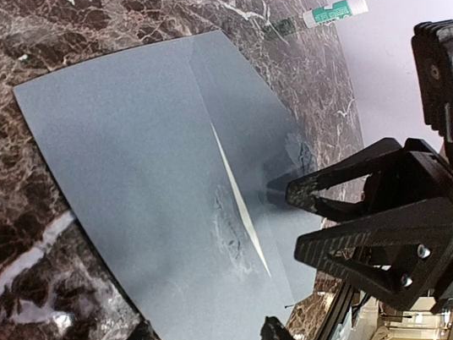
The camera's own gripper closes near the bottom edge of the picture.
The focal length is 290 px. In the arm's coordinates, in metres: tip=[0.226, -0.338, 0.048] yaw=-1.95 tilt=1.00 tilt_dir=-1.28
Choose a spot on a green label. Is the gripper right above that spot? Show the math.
Green label: pixel (338, 11)
Where the gripper would land: (147, 312)
Gap right in the picture ≈ 0.248 m
Gap up in the picture ≈ 0.291 m
Picture right, in the arm's axes = (cos(yaw), sin(yaw)) = (cos(-1.95), sin(-1.95)) = (-0.370, -0.929)
Picture up, in the arm's axes = (-sin(yaw), cos(yaw)) = (0.929, -0.370)
Move = gap right × picture right + gap up × picture up = 0.248 × (-0.370, -0.929) + 0.291 × (0.929, -0.370) = (0.179, -0.338) m
Target = tip + move = (0.226, -0.338) + (0.179, -0.338) = (0.405, -0.676) m
Length of the move = √(0.179² + (-0.338)²) = 0.382 m
Lined up (within 0.02 m)? 0.382 ≥ 0.02, so no
